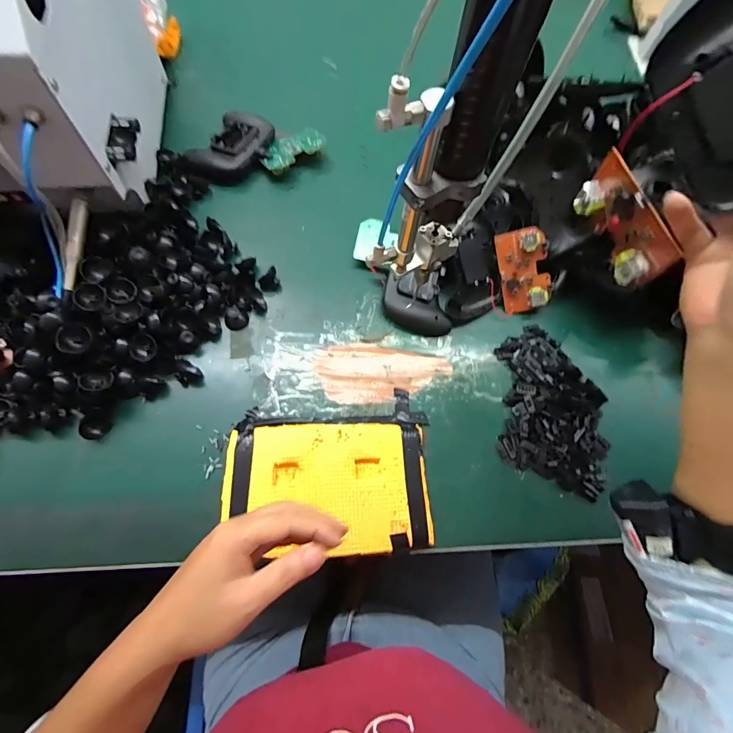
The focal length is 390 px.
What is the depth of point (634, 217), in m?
0.280
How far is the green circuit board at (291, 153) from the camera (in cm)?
53.7
